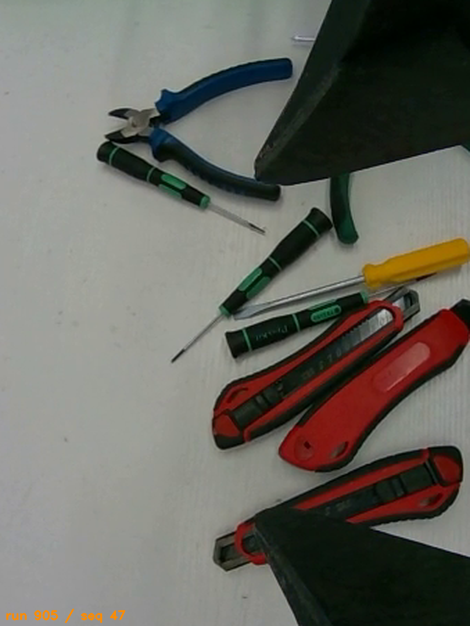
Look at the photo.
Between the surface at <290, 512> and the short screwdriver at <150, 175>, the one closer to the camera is the surface at <290, 512>.
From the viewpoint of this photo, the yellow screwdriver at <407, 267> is 355 millimeters away.
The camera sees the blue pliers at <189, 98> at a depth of 412 millimeters.
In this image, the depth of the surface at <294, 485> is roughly 338 millimeters.
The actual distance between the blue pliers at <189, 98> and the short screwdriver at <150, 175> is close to 67 millimeters.
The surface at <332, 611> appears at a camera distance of 97 millimeters.
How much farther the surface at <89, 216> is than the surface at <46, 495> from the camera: 57 millimeters.
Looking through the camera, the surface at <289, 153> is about 126 millimeters away.
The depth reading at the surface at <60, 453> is 365 millimeters.
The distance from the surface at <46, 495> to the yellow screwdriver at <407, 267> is 284 millimeters.
